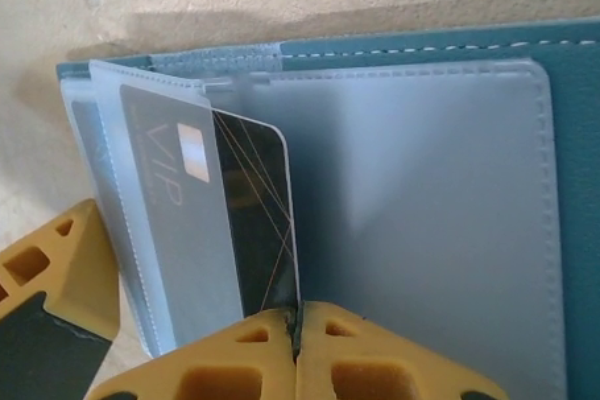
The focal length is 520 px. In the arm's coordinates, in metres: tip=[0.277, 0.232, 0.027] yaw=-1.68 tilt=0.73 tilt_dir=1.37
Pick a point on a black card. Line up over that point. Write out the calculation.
Black card: at (253, 213)
Where the gripper would land: (340, 298)
Offset right in the image ≈ -0.016 m
Offset up in the image ≈ 0.015 m
Image right, in the arm's axes = (cos(yaw), sin(yaw)) = (cos(-1.68), sin(-1.68)) = (-0.109, -0.994)
Image up, in the arm's axes = (-sin(yaw), cos(yaw)) = (0.994, -0.109)
Move = offset right × image right + offset up × image up = -0.016 × (-0.109, -0.994) + 0.015 × (0.994, -0.109) = (0.017, 0.014) m
New position = tip + move = (0.277, 0.232) + (0.017, 0.014) = (0.294, 0.246) m
Distance to move = √(0.017² + 0.014²) = 0.022 m
Already lined up (within 0.02 m)? 0.022 ≥ 0.02, so no
